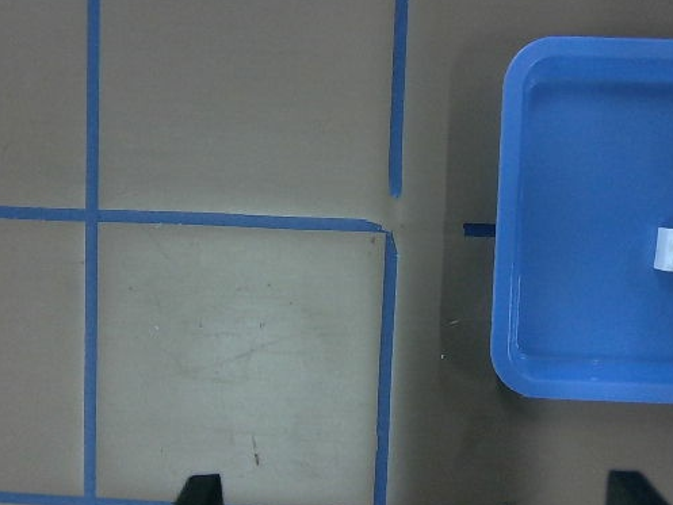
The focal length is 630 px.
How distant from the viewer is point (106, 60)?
50.5 centimetres

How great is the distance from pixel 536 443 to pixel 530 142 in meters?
0.240

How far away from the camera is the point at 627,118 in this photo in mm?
467

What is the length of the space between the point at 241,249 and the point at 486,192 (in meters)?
0.200

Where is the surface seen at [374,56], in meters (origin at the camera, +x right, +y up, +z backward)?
(0.030, 0.153, -0.485)

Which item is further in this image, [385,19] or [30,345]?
[30,345]

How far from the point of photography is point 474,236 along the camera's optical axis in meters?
0.489

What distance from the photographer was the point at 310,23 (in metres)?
0.488

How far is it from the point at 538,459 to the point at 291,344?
0.722ft

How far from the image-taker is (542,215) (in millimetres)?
480

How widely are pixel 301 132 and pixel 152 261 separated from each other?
160 millimetres

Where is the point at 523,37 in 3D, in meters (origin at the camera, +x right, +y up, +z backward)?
(0.143, 0.165, -0.473)

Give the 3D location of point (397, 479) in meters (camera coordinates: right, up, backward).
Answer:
(0.050, -0.186, -0.511)

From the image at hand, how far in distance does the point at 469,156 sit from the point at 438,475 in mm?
259

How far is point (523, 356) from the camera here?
48.8cm

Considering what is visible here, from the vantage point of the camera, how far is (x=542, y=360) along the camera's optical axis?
0.488 meters

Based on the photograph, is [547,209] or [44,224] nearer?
[547,209]

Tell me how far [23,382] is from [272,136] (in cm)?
29.1

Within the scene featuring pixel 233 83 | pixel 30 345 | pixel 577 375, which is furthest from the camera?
pixel 30 345

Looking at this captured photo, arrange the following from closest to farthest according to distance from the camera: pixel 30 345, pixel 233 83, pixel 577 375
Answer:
pixel 577 375, pixel 233 83, pixel 30 345

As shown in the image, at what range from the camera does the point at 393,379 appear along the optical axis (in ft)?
1.656

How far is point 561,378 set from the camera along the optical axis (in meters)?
0.461

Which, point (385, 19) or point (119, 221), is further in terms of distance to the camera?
point (119, 221)
